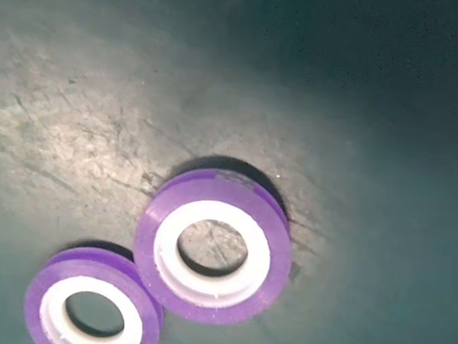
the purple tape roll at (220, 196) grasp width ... 53 mm
